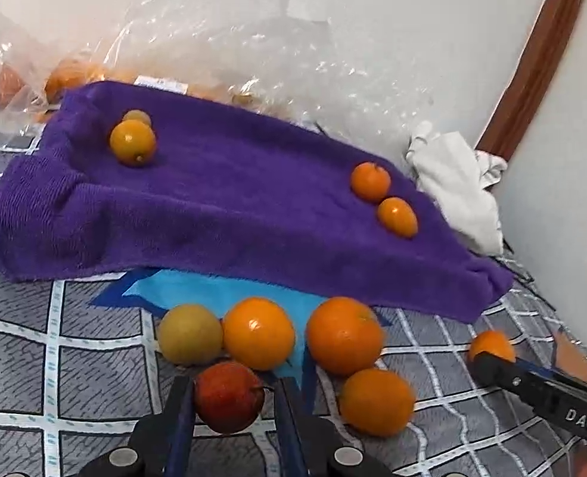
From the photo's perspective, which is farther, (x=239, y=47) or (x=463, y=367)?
(x=239, y=47)

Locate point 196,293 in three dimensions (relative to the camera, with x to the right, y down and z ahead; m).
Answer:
(-0.048, 0.027, 0.176)

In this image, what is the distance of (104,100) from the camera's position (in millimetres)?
260

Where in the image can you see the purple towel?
(240, 203)

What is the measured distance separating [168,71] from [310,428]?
398mm

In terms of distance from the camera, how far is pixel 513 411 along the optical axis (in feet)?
0.717

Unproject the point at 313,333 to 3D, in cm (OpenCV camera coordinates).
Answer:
(1.0, 4.5, 17.4)

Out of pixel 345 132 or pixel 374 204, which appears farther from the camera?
pixel 345 132

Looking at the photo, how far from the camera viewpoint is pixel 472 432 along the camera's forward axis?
0.181 meters

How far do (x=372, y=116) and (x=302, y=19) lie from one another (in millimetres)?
169

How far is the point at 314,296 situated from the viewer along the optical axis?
21.4 cm

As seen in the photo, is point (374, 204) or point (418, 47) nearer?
point (374, 204)

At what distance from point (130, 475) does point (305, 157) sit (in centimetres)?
35.6

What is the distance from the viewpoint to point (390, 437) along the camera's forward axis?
0.501 feet

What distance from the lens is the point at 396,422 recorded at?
0.144 metres

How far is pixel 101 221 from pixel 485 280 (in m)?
0.284

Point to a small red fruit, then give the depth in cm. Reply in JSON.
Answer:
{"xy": [229, 396], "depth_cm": 10.1}

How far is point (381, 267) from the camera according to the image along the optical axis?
0.737 feet

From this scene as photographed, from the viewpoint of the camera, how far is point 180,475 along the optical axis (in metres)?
0.071

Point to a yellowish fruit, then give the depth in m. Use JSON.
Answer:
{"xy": [190, 334], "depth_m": 0.135}
